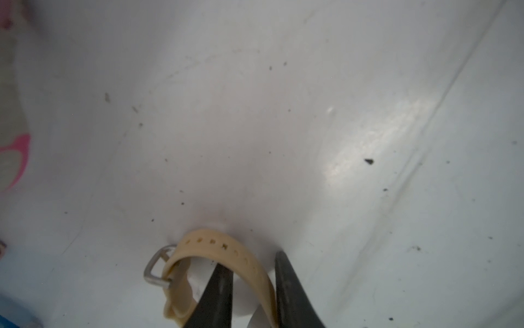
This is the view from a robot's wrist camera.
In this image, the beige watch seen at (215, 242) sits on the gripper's left.
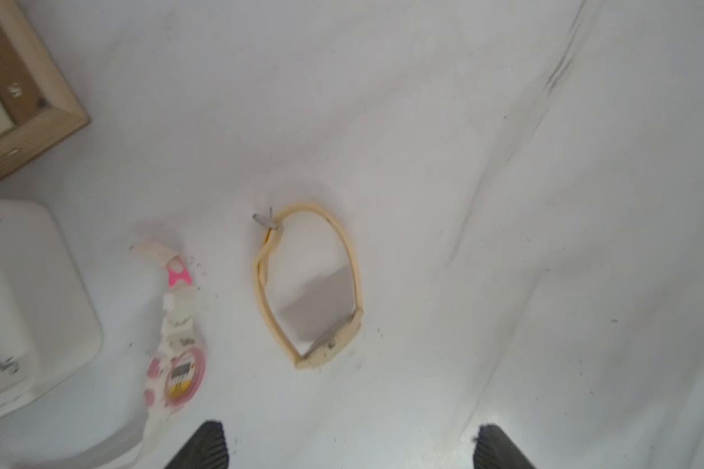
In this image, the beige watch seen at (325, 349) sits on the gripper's left.
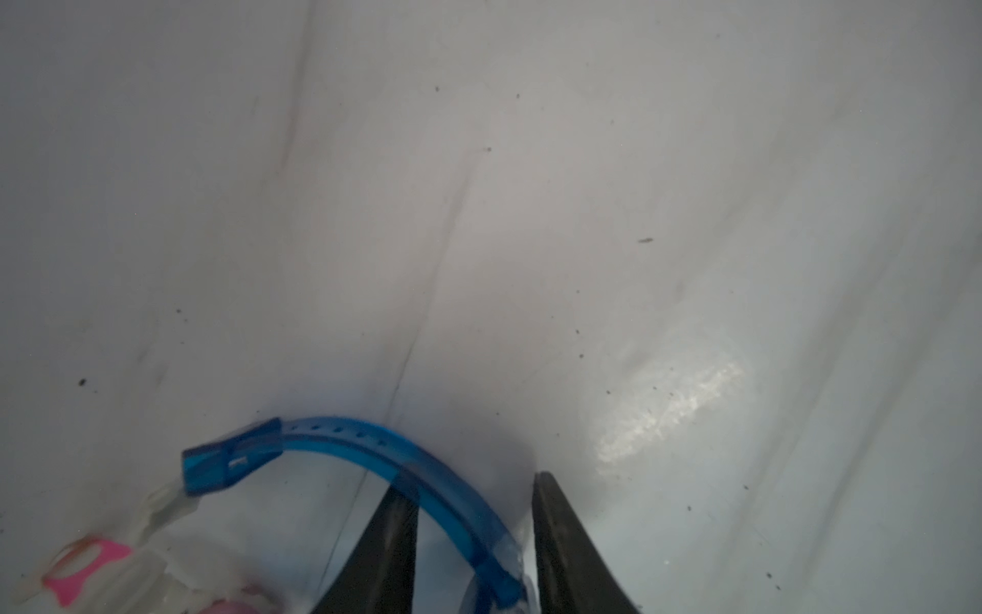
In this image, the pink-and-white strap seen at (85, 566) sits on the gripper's left.
